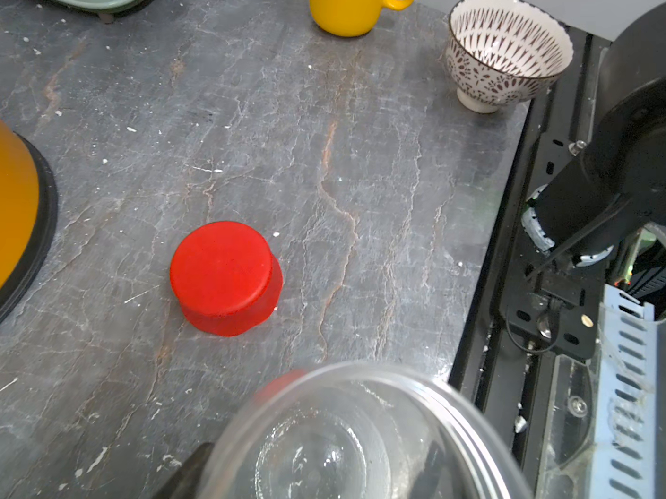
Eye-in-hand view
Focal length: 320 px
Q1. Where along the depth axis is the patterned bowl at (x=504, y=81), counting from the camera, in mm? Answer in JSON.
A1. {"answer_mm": 265}

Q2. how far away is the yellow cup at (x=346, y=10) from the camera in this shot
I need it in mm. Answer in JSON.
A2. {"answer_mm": 330}

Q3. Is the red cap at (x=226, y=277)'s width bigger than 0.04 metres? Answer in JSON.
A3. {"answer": true}

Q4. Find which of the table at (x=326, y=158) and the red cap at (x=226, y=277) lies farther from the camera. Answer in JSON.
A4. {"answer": "table"}

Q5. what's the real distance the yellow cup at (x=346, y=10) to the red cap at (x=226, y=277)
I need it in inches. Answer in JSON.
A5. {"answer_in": 11.8}

